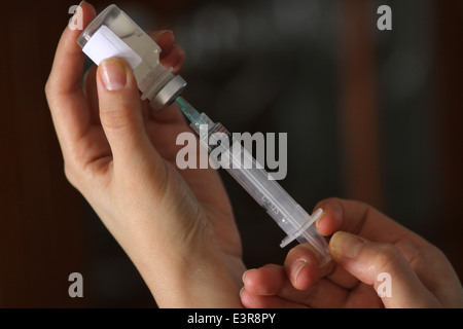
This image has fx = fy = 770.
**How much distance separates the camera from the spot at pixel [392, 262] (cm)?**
Close to 38.2 cm.

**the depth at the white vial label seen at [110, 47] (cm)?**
Close to 38.3 cm.

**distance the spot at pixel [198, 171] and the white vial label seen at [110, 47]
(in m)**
roughly 0.136 m

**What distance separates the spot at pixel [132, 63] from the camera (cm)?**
Roughly 39.0 cm.

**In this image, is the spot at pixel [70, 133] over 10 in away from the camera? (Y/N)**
Y

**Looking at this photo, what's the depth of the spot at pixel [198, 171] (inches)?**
About 19.6 in.

